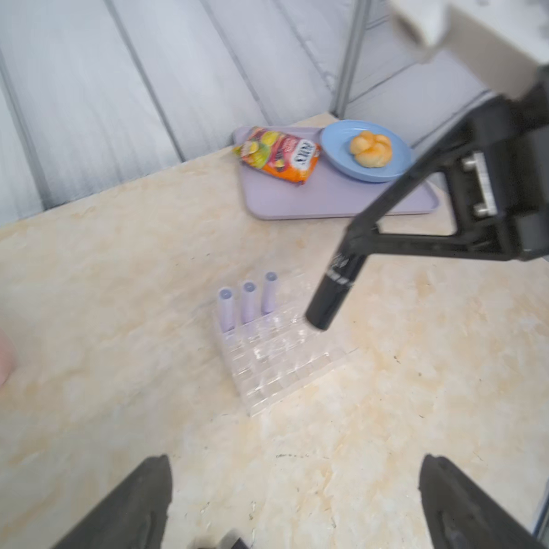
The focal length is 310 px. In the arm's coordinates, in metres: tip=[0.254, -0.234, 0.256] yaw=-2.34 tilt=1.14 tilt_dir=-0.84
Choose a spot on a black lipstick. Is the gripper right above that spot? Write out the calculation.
Black lipstick: at (333, 294)
Spot straight below the gripper: (248, 519)
Offset right in the picture ≈ 0.033 m
Offset up in the picture ≈ 0.092 m
Picture right, in the arm's axes = (cos(yaw), sin(yaw)) = (cos(-2.34), sin(-2.34)) = (-0.696, -0.718)
Picture up, in the arm's axes = (-sin(yaw), cos(yaw)) = (0.718, -0.696)
Move = offset right · picture right + offset up · picture up = 0.033 · (-0.696, -0.718) + 0.092 · (0.718, -0.696) = (0.043, -0.088) m
New position = tip + move = (0.254, -0.234) + (0.043, -0.088) = (0.297, -0.322) m
Length of the move = √(0.043² + (-0.088)²) = 0.098 m
Lined up (within 0.02 m)? 0.098 ≥ 0.02, so no
